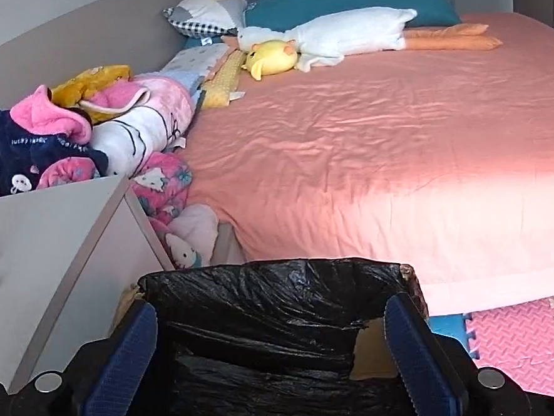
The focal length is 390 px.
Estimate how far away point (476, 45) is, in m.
1.25
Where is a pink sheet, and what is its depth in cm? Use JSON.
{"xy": [519, 171], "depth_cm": 72.0}
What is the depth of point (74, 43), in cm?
101.3
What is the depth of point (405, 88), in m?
1.11
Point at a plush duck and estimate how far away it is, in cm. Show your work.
Position in the image: (271, 56)
Opposite edges: (243, 67), (297, 49)
Apparent size = sqrt((297 - 243)^2 + (67 - 49)^2) = 57 px
Physical size: about 21.8 cm
Distance = focal length * physical size / apparent size = 390 * 21.8 / 57 = 149.2 cm
